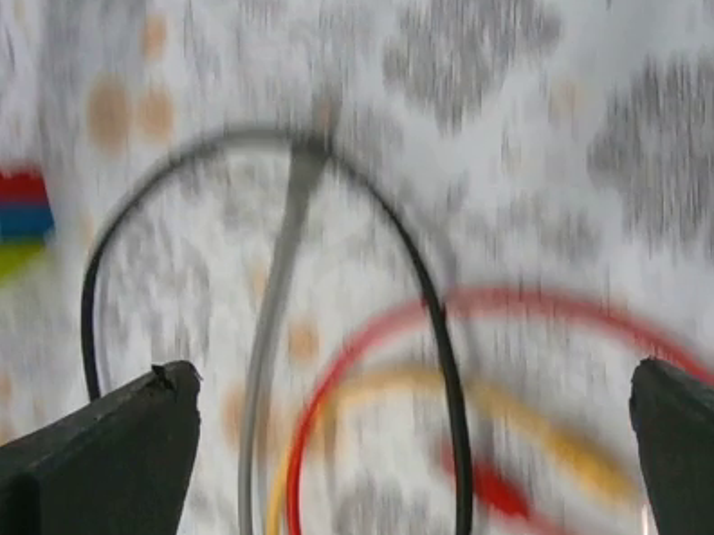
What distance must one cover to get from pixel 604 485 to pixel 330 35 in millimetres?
205

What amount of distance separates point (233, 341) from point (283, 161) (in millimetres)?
92

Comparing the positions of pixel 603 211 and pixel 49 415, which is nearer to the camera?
pixel 603 211

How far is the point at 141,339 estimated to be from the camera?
16.68 inches

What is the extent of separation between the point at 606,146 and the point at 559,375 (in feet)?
0.264

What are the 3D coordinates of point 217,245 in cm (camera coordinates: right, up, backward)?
(-6.6, 1.0, -37.9)

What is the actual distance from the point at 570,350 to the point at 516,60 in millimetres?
103

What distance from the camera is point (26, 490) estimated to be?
90mm

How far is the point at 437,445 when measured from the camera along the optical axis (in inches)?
12.05

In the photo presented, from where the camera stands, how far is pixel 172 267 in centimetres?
40.2

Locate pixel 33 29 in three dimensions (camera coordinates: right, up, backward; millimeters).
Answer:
(-186, 137, -466)

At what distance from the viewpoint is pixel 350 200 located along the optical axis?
12.77 inches

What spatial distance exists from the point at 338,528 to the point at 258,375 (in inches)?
3.10

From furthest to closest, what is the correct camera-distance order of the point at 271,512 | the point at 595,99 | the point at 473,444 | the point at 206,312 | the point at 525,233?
the point at 206,312 > the point at 271,512 > the point at 473,444 > the point at 525,233 > the point at 595,99

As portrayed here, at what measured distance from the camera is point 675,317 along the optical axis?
24.2cm

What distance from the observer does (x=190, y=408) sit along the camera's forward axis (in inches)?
5.78

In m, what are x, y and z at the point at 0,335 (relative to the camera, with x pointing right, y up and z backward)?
(-0.228, -0.044, -0.520)

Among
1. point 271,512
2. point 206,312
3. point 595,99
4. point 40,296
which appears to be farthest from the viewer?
point 40,296

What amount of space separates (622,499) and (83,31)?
0.360 meters

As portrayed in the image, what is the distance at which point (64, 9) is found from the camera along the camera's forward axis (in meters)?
0.445

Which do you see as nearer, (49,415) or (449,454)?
(449,454)

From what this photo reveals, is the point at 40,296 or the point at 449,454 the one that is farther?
the point at 40,296

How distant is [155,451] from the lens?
0.129 metres
